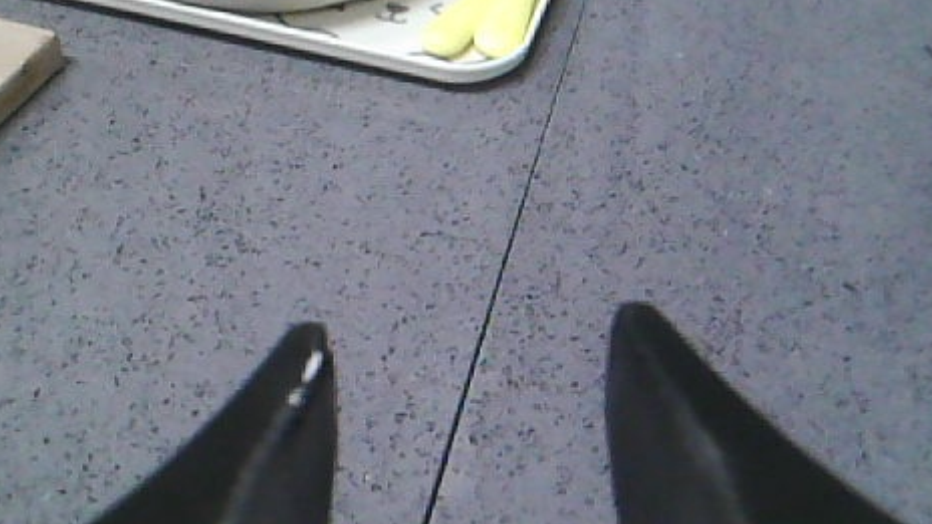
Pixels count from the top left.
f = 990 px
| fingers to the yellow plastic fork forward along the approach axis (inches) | 14 |
